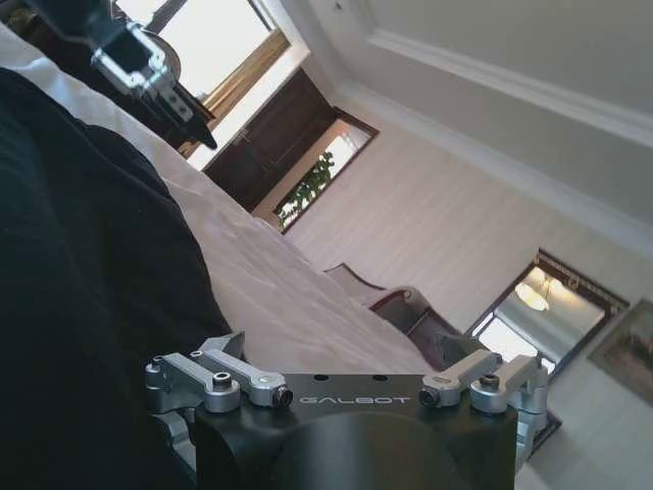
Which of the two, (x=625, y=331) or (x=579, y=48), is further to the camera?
(x=625, y=331)

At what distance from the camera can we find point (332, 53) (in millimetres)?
4738

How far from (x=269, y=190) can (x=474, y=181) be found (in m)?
2.678

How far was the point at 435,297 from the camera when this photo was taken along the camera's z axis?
371.7cm

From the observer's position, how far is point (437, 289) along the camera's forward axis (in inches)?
147.27

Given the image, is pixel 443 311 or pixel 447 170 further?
pixel 447 170

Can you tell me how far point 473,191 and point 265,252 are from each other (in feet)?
12.005

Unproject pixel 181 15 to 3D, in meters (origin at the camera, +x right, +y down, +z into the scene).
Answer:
(-1.402, -2.320, 3.941)

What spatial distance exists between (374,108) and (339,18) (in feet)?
3.876

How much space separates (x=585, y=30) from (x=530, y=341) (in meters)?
2.202

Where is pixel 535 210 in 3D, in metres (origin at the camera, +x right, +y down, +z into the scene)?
(1.932, -0.344, 3.605)

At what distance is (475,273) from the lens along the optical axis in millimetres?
3632

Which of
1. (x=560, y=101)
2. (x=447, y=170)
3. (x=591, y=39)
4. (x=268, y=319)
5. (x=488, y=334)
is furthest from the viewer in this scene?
(x=447, y=170)

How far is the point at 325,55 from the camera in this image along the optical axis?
4.710 m

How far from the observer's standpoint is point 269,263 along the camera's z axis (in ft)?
2.231

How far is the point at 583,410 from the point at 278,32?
467.5 cm

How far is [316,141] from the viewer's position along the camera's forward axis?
17.823 ft

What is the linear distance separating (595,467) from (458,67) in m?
3.171

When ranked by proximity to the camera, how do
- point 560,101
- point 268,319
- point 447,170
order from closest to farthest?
point 268,319, point 560,101, point 447,170

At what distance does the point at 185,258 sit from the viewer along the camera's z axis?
31.7 centimetres

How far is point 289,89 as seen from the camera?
4.806m

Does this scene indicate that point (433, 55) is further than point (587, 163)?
Yes

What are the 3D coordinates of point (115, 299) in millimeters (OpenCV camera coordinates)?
(-128, 32, 247)
